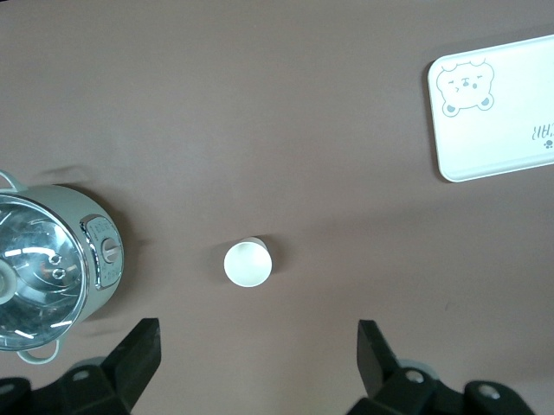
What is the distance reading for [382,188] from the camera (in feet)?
2.02

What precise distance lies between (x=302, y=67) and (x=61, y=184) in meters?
0.48

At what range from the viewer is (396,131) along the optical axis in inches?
23.69

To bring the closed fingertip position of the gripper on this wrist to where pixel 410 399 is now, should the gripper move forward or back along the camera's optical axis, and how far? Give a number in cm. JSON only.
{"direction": "back", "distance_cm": 7.0}

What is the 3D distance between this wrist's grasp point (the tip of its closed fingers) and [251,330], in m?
0.52

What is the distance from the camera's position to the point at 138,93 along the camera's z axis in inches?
23.16

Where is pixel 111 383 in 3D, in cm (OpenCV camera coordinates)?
(-5.6, 5.7, 11.0)

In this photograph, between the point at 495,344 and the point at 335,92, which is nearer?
the point at 335,92

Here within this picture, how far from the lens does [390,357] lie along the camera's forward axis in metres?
0.12

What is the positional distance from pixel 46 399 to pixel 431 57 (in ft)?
2.21

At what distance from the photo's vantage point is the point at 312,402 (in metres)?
0.67

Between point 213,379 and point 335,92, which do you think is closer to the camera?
point 335,92

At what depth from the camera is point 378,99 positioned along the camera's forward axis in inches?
23.37

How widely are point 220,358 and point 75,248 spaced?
343 mm

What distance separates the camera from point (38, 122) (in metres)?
0.59

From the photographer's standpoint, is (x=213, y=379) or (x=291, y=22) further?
(x=213, y=379)

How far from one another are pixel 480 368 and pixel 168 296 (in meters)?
0.64

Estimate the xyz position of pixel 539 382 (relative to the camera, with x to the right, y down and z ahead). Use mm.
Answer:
(524, 346, 672)

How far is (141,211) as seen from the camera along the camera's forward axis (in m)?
0.62

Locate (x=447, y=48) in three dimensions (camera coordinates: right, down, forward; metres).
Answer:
(0.295, -0.285, 0.583)

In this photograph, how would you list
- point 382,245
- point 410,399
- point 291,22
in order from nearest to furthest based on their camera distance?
1. point 410,399
2. point 291,22
3. point 382,245

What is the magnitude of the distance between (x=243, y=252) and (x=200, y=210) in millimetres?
137

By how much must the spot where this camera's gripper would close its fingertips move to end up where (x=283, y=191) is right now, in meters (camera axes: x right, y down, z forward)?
(0.017, -0.098, 0.450)

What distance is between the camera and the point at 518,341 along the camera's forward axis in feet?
2.17

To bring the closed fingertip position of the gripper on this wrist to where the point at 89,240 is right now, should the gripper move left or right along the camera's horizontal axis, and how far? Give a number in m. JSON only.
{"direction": "left", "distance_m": 0.280}

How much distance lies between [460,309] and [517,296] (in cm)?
11.2

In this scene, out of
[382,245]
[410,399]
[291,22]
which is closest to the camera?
[410,399]
